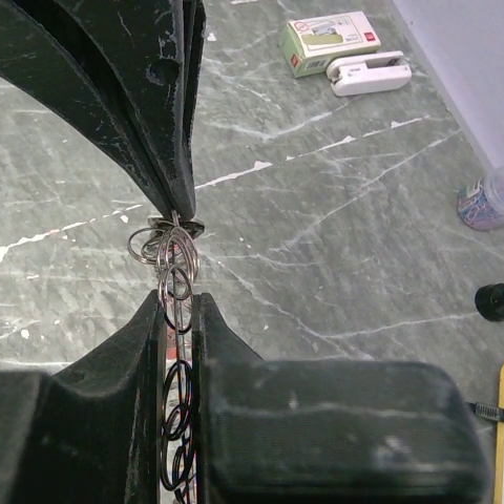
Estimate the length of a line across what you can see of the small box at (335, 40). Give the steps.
Actual size ≈ 11.7 cm
Opposite edges: (283, 51), (375, 32)
Apparent size = √((375 − 283)² + (51 − 32)²) = 94 px
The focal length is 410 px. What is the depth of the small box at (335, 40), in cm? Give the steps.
Depth = focal length × actual size / apparent size = 410 × 11.7 / 94 = 51.0 cm
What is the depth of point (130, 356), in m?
0.087
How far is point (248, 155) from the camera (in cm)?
46.3
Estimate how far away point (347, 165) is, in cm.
48.3
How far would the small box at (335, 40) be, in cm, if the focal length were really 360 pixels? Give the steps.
Depth = focal length × actual size / apparent size = 360 × 11.7 / 94 = 44.8 cm
